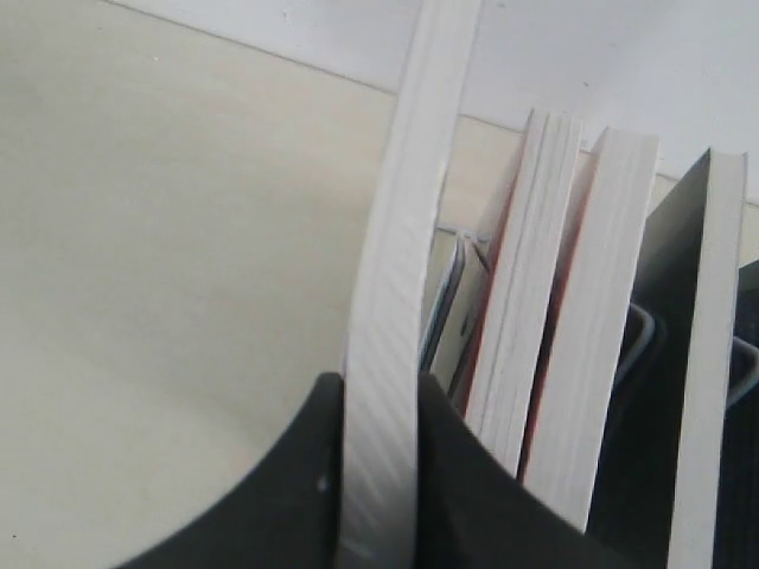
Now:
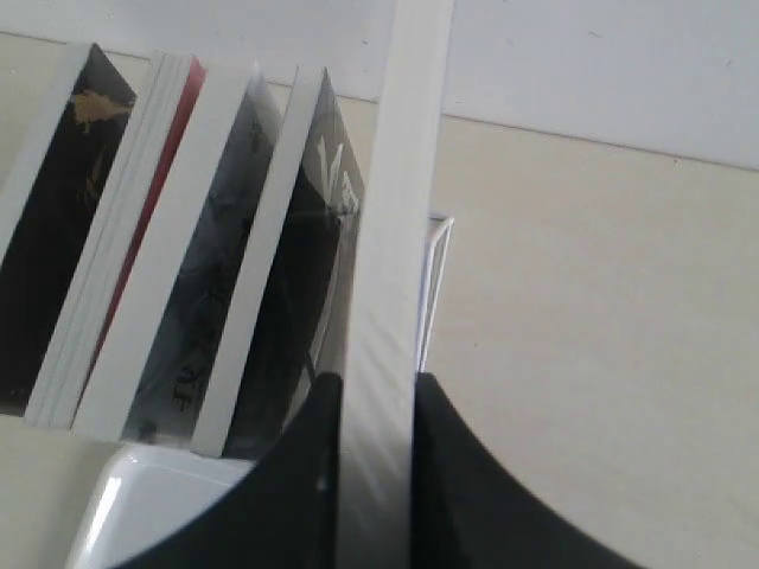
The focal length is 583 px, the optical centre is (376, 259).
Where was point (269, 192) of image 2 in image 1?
[707, 313]
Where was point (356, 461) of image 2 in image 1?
moved
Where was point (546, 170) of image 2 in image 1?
[751, 247]
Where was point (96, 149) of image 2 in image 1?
hidden
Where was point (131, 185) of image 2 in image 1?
[528, 282]
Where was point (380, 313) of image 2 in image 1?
moved
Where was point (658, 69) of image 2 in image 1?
out of view
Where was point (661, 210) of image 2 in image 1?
out of view
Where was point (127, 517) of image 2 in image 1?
out of view
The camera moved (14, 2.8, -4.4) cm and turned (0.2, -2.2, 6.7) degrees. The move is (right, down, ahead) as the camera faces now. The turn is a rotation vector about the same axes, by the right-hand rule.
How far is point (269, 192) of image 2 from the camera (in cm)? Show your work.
Match in image 1: (707, 313)
Lens distortion: small
With the camera's turn undone = (707, 313) rotated by (-0.2, 2.2, -6.7) degrees = (742, 275)
Shift in x = 742 - 269 = 473 px
Pixels from centre = 742 - 376 = 366 px
Depth = (focal length * move right - pixels from centre * move ahead) / shift = (583 * 14 - 366 * (-4.4)) / 473 = (8162 - (-1610.4)) / 473 = 9772.4 / 473 = 20.7 cm
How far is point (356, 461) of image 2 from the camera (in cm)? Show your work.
Match in image 1: it moved, so can't triangulate
Estimated depth: about 8.6 cm
